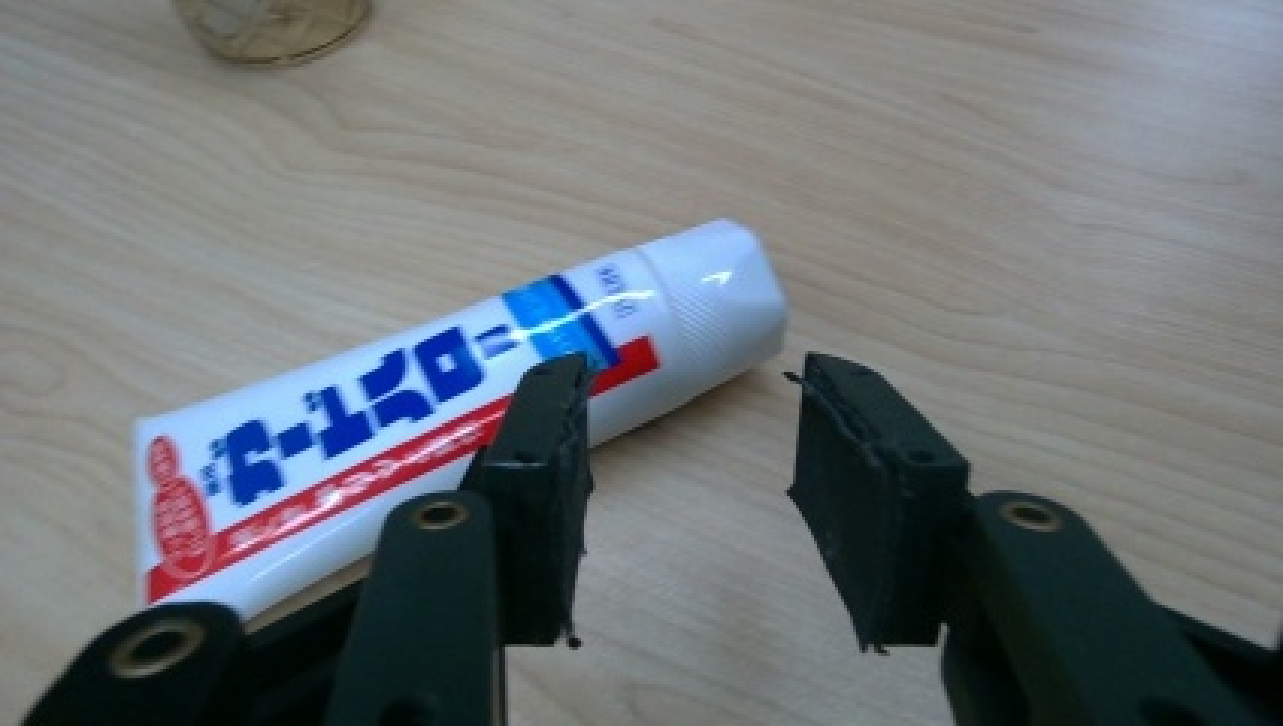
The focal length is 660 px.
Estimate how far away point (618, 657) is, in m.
0.138
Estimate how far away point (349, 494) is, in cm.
13.3
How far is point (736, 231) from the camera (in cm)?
15.1
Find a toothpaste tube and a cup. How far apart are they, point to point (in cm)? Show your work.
Toothpaste tube: pixel (282, 464), depth ≈ 13.8 cm
Cup: pixel (255, 31), depth ≈ 24.2 cm
Offset across the image ≈ 15.9 cm
Depth offset = 24.2 - 13.8 = 10.4 cm
Straight-line distance = √(offset across the image² + depth offset²) = √(15.9² + 10.4²) = 19.0 cm
